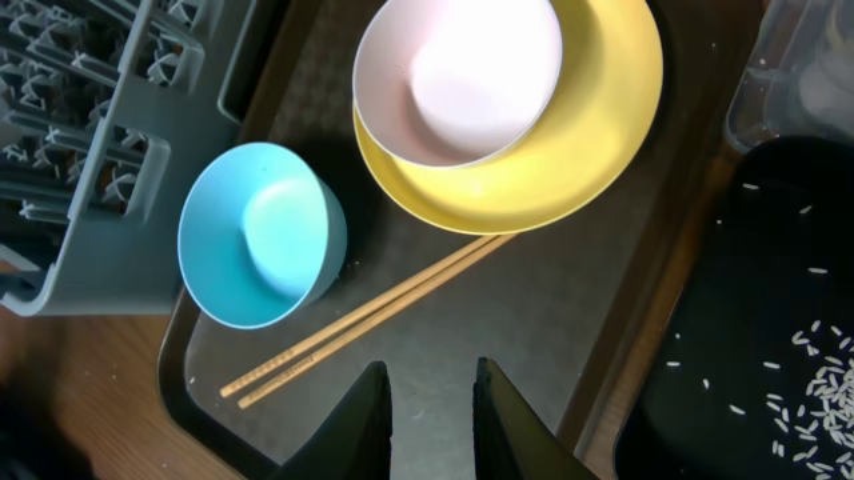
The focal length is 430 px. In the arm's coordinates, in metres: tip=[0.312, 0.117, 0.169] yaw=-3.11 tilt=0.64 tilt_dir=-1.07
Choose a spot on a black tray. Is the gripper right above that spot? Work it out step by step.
Black tray: pixel (754, 299)
Where the gripper would land: (519, 334)
Gap right in the image ≈ 0.122 m
Gap up in the image ≈ 0.021 m
Image right, in the arm's axes = (cos(yaw), sin(yaw)) = (cos(-3.11), sin(-3.11)) = (-1.000, -0.032)
Image up, in the arm's axes = (-sin(yaw), cos(yaw)) = (0.032, -1.000)
Move = gap right * image right + gap up * image up = 0.122 * (-1.000, -0.032) + 0.021 * (0.032, -1.000) = (-0.121, -0.025) m
New position = tip + move = (0.312, 0.117) + (-0.121, -0.025) = (0.191, 0.092) m
Distance to move = sqrt((-0.121)^2 + (-0.025)^2) = 0.124 m
Lined up (within 0.02 m)? 0.124 >= 0.02, so no
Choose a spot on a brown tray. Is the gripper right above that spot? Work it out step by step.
Brown tray: pixel (541, 308)
Where the gripper would land: (519, 334)
Gap right in the image ≈ 0.013 m
Gap up in the image ≈ 0.016 m
Image right, in the arm's axes = (cos(yaw), sin(yaw)) = (cos(-3.11), sin(-3.11)) = (-1.000, -0.032)
Image up, in the arm's axes = (-sin(yaw), cos(yaw)) = (0.032, -1.000)
Move = gap right * image right + gap up * image up = 0.013 * (-1.000, -0.032) + 0.016 * (0.032, -1.000) = (-0.012, -0.016) m
New position = tip + move = (0.312, 0.117) + (-0.012, -0.016) = (0.300, 0.101) m
Distance to move = sqrt((-0.012)^2 + (-0.016)^2) = 0.02000 m
Lined up (within 0.02 m)? 0.02000 >= 0.02, so no
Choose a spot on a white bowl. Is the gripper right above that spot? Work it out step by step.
White bowl: pixel (458, 68)
Where the gripper would land: (519, 334)
Gap right in the image ≈ -0.034 m
Gap up in the image ≈ 0.171 m
Image right, in the arm's axes = (cos(yaw), sin(yaw)) = (cos(-3.11), sin(-3.11)) = (-1.000, -0.032)
Image up, in the arm's axes = (-sin(yaw), cos(yaw)) = (0.032, -1.000)
Move = gap right * image right + gap up * image up = -0.034 * (-1.000, -0.032) + 0.171 * (0.032, -1.000) = (0.039, -0.170) m
New position = tip + move = (0.312, 0.117) + (0.039, -0.170) = (0.351, -0.053) m
Distance to move = sqrt(0.039^2 + (-0.170)^2) = 0.174 m
Lined up (within 0.02 m)? 0.174 >= 0.02, so no
